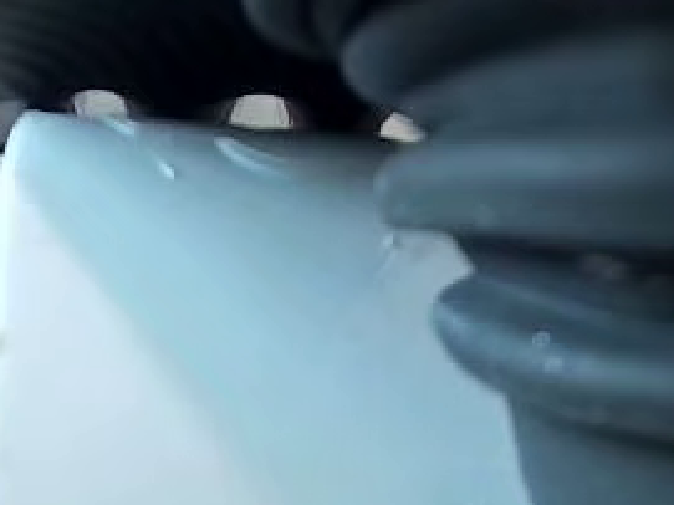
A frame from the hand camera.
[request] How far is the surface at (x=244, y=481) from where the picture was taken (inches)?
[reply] 2.6 inches.
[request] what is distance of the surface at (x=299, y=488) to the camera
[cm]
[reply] 6.7 centimeters.
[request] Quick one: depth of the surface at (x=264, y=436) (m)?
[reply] 0.068 meters.
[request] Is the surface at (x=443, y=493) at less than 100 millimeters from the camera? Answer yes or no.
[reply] Yes.
